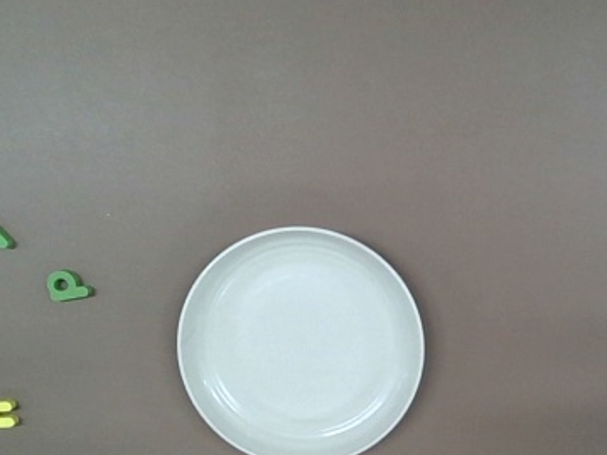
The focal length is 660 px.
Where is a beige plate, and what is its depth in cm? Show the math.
Pixel: (302, 346)
Opposite edges: (177, 337), (424, 355)
Apparent size = √((424 − 177)² + (355 − 337)²) = 248 px
Physical size ≈ 20.0 cm
Depth = focal length × physical size / apparent size = 660 × 20.0 / 248 = 53.2 cm
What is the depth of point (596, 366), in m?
0.551
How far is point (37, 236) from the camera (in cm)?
53.2
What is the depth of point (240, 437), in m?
0.547
